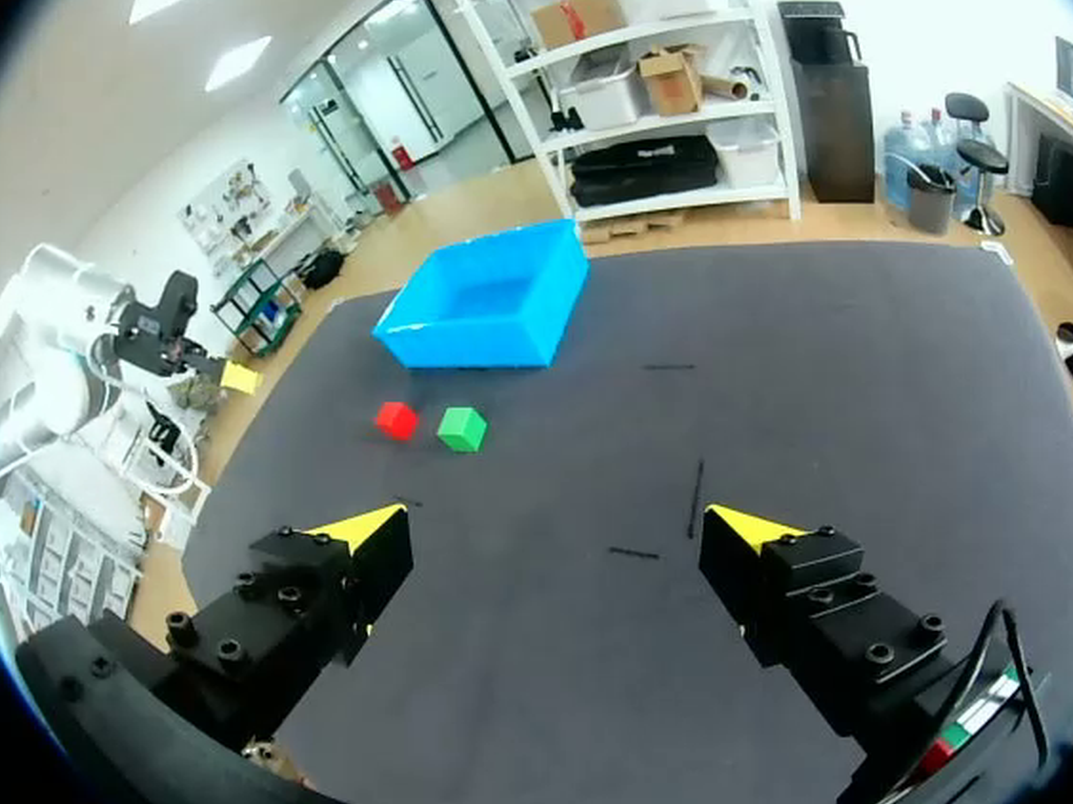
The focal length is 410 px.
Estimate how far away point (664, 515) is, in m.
0.265
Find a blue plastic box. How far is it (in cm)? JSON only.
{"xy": [490, 300], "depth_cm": 52.9}
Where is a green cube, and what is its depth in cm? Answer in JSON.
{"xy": [462, 429], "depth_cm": 35.2}
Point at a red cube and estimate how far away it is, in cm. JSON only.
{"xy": [397, 420], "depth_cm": 40.5}
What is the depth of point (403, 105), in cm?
321.6
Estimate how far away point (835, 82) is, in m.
1.052
